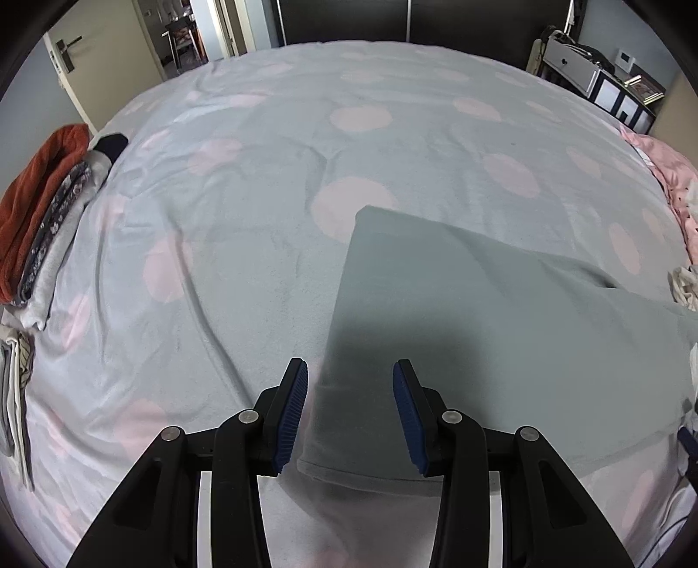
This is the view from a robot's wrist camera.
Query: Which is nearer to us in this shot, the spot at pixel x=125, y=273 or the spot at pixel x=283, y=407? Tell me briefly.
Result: The spot at pixel x=283, y=407, it seems.
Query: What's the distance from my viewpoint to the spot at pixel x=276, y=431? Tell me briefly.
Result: Roughly 0.072 meters from the viewpoint.
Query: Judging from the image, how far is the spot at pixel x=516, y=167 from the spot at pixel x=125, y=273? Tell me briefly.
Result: ~0.404 meters
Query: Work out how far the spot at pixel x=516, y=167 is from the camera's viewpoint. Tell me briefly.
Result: About 0.219 meters.
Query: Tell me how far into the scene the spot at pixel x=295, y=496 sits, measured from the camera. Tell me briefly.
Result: Somewhere near 0.120 meters.
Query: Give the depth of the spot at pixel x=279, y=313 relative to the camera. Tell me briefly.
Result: Close to 0.166 meters.
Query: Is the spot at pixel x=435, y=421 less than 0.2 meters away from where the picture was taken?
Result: Yes
